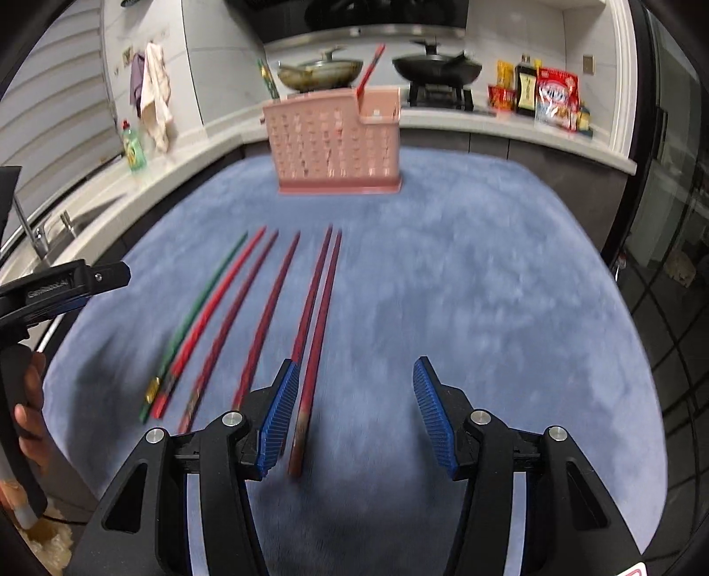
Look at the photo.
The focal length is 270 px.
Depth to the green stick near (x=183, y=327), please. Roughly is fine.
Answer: About 21 centimeters.
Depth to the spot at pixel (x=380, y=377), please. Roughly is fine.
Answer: About 17 centimeters.
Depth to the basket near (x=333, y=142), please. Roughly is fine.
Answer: About 32 centimeters.
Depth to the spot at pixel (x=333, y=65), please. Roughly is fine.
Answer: About 66 centimeters.
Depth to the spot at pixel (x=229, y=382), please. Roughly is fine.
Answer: About 18 centimeters.
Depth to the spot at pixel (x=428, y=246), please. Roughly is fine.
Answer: About 27 centimeters.
